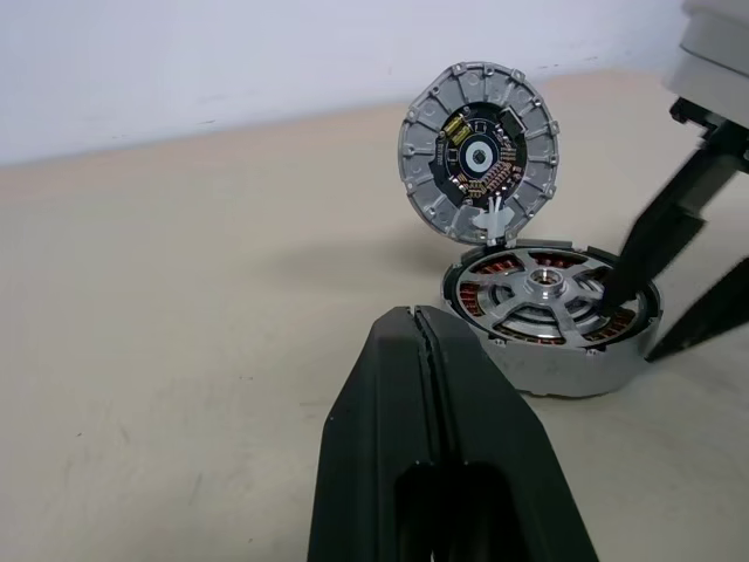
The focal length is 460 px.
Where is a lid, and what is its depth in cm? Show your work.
Location: (476, 143)
Edge pixels: (475, 244), (481, 62)
Span in pixels = √((481 − 475)² + (244 − 62)²) = 182 px
Physical span ≈ 8.9 cm
Distance = focal length × physical span / span in pixels = 460 × 8.9 / 182 = 22.5 cm
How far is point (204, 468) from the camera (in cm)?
17.1
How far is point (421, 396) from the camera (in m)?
0.067
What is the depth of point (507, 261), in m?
0.237
